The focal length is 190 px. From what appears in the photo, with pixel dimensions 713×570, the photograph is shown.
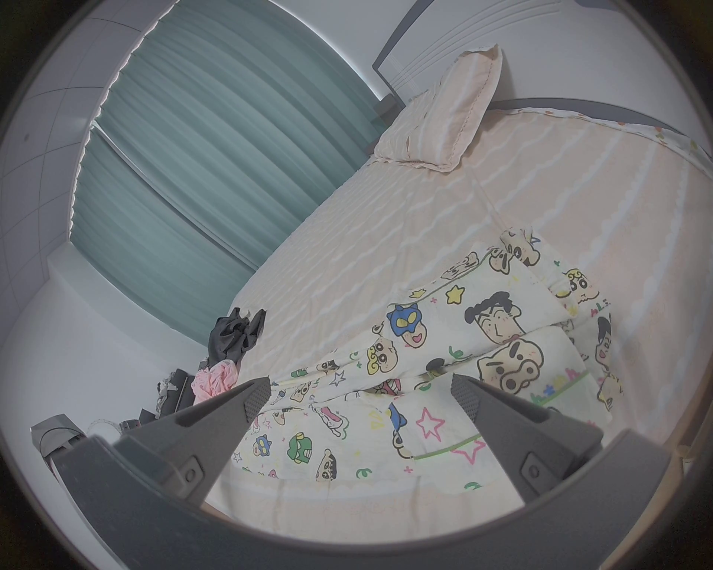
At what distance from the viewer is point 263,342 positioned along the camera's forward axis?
529 mm

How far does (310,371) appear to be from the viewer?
0.292 meters

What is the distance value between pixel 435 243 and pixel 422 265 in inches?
1.81

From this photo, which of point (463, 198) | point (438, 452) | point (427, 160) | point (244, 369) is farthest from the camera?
point (244, 369)

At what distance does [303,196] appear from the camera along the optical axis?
142.9 centimetres

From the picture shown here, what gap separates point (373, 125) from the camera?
1.238 m

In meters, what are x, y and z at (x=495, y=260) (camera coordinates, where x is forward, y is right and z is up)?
(0.174, 0.146, 0.026)

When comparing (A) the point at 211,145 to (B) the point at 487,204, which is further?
(A) the point at 211,145

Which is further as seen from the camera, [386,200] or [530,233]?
[386,200]

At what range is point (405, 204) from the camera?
16.63 inches

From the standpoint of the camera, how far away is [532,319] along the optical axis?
0.118m

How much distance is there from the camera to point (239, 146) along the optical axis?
110.8 cm

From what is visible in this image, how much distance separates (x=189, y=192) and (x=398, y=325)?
1920 mm

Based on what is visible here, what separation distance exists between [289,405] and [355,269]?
28.8 centimetres

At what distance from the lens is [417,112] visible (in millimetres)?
566

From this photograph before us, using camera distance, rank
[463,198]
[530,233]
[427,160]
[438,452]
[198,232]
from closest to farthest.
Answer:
[438,452]
[530,233]
[463,198]
[427,160]
[198,232]

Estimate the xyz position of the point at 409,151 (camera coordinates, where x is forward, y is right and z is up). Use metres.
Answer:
(0.520, 0.167, 0.420)

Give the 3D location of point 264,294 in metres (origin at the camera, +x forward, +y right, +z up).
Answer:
(0.842, -0.424, -0.040)

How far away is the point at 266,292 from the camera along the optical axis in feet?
2.783

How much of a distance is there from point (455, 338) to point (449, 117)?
53.3 centimetres

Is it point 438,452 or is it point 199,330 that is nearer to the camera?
point 438,452

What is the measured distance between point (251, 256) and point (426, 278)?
174.6 centimetres

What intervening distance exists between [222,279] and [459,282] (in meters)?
2.067
